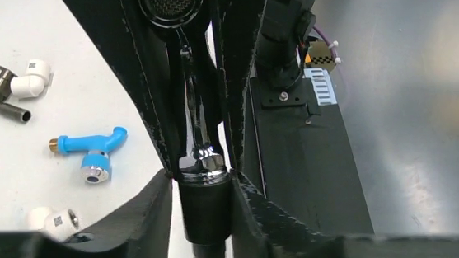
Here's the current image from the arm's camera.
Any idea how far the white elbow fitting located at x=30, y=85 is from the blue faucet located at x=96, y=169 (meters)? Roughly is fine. approx. 0.20 m
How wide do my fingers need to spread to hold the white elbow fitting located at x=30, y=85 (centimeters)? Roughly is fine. approx. 4 cm
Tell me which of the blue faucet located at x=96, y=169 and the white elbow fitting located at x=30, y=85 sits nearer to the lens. the blue faucet
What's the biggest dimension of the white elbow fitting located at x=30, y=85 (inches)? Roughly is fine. approx. 3 in
